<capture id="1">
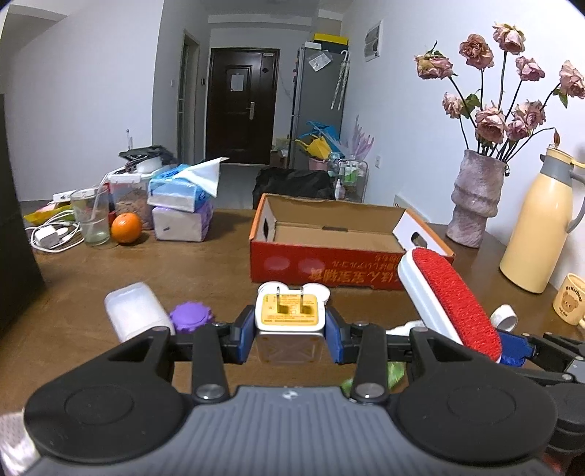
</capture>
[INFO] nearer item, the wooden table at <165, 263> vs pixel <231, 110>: The wooden table at <165, 263>
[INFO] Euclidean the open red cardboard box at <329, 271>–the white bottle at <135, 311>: 266 mm
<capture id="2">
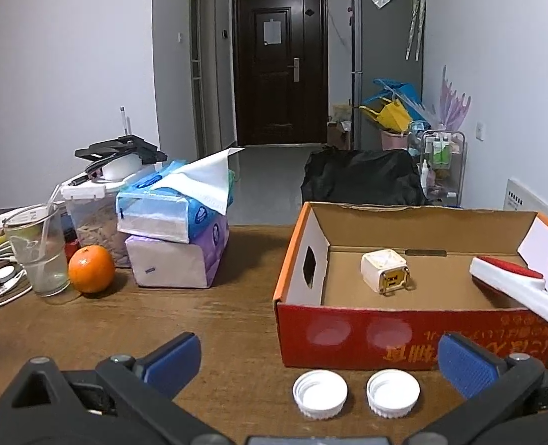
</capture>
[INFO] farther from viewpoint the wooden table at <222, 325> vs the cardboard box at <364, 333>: The wooden table
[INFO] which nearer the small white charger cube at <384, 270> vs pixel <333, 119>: The small white charger cube at <384, 270>
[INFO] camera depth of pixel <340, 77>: 4311 mm
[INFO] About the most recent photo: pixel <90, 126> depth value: 2575 mm
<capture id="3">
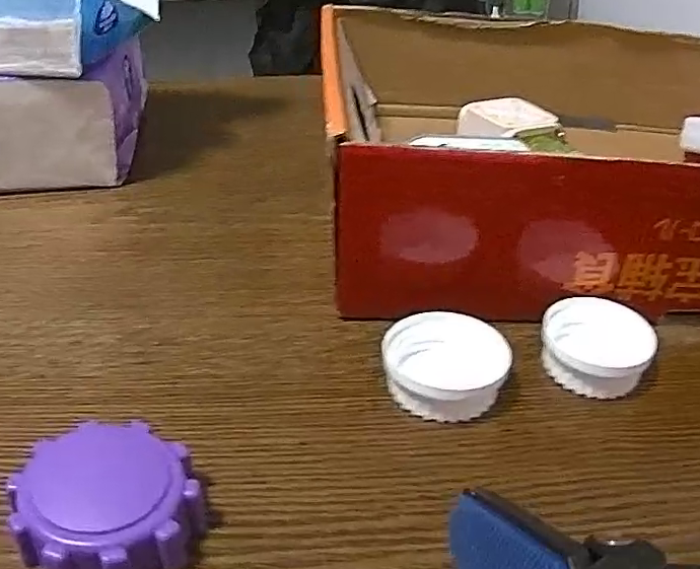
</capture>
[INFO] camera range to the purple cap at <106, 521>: 174 mm
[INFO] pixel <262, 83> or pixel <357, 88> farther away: Pixel <262, 83>
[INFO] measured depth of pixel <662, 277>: 273 mm
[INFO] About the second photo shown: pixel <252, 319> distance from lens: 376 mm
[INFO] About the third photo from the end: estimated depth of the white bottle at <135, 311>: 267 mm
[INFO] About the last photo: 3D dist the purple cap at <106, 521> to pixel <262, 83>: 401 mm
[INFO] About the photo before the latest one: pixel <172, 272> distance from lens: 428 mm
